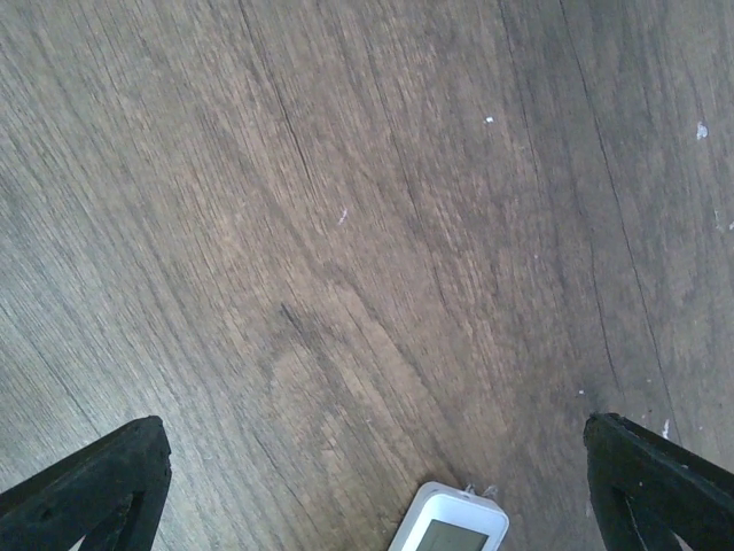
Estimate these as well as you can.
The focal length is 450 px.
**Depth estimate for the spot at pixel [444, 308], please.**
About 23.2 centimetres.

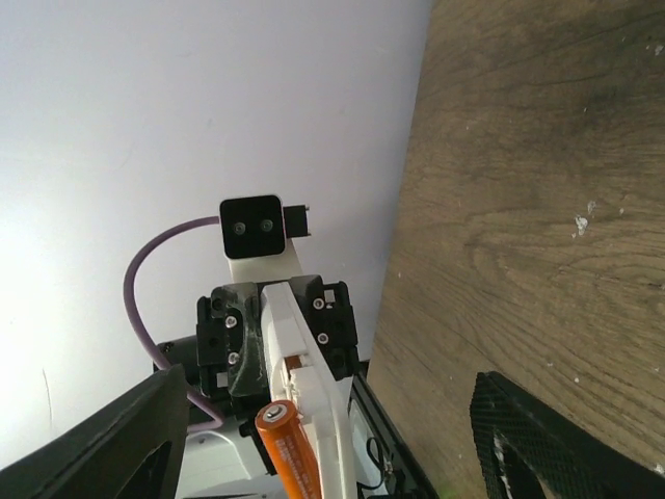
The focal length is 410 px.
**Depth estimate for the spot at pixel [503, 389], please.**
About 7.9 centimetres.

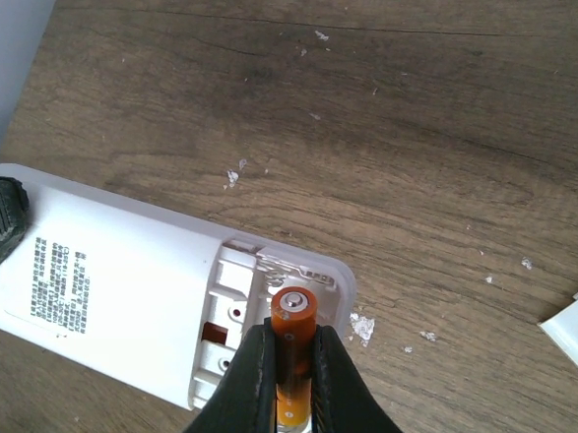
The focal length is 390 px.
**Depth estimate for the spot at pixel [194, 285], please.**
About 10.0 centimetres.

